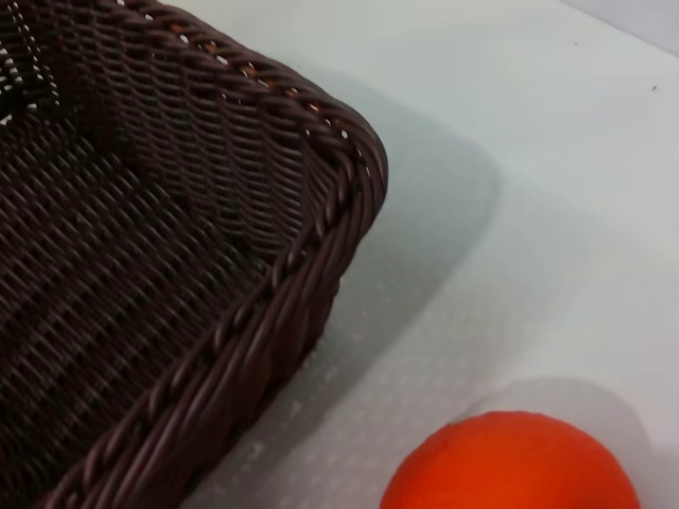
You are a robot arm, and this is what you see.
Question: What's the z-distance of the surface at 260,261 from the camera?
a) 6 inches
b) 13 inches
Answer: b)

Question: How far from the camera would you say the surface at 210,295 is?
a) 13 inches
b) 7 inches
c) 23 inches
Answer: a)

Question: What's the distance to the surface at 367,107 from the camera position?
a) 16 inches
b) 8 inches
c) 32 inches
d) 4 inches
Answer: a)

